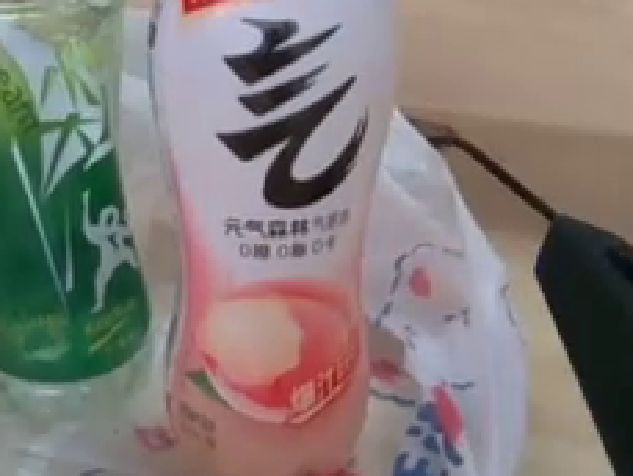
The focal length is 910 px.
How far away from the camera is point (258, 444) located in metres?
0.285

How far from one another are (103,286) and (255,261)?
0.288 ft

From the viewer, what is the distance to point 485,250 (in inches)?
13.57

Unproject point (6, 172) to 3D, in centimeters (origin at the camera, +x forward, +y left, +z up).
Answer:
(28.1, 10.0, 2.1)

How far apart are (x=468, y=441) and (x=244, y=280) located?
85 mm

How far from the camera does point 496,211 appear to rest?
487 millimetres

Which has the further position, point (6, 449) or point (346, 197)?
point (6, 449)

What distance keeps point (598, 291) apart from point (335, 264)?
155 mm

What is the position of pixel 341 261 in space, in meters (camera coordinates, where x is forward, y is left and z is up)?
(0.267, -0.006, -0.007)

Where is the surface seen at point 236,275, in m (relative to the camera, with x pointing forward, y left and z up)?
(0.260, 0.024, -0.011)

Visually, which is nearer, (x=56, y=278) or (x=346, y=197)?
(x=346, y=197)

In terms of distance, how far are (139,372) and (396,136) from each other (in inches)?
5.43

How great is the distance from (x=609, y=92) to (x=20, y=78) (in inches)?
15.49

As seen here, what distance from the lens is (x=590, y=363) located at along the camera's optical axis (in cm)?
11.5

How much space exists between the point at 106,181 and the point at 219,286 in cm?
6.7

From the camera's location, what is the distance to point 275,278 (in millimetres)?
260

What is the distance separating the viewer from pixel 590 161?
0.540m

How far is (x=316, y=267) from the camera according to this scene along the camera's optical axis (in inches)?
10.29

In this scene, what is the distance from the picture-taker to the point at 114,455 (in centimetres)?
31.5

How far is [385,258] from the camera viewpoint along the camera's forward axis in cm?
35.3
